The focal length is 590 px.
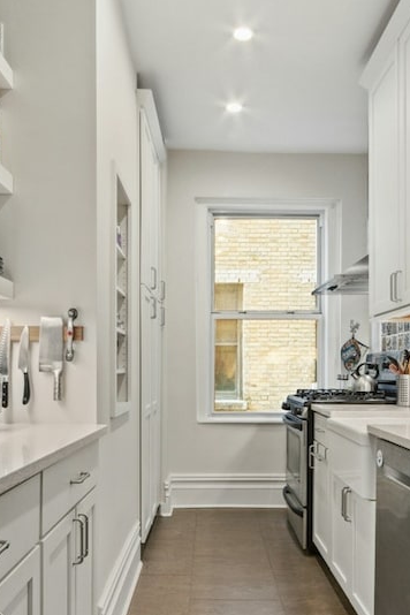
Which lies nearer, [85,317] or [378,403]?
[85,317]

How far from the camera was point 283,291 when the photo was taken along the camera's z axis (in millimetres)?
5036

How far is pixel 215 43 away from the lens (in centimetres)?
344

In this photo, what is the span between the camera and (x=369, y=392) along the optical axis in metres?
3.91

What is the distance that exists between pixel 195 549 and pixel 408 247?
2.16 metres

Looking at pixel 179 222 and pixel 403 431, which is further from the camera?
pixel 179 222

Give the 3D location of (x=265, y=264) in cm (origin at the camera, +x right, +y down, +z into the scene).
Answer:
(51, -35, 507)

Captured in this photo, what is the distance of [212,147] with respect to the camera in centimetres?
496

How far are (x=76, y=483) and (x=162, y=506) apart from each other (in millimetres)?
2883

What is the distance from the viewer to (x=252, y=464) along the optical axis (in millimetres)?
4734

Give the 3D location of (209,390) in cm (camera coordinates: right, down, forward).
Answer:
(3, 70, 485)

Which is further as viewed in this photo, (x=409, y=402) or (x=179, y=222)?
(x=179, y=222)

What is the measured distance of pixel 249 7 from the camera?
311cm

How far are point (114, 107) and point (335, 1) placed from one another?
1.23 m

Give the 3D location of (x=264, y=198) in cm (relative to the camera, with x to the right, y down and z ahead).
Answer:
(49, -87, 500)

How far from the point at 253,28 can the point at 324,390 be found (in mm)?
2134

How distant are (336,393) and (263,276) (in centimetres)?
153

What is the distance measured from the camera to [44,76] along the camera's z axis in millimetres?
2329

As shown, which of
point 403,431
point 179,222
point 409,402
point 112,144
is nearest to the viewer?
point 403,431

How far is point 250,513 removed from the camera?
177 inches

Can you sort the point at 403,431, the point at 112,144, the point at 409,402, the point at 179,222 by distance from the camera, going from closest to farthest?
1. the point at 403,431
2. the point at 112,144
3. the point at 409,402
4. the point at 179,222

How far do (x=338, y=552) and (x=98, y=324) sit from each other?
157 cm

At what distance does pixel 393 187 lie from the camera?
3030mm
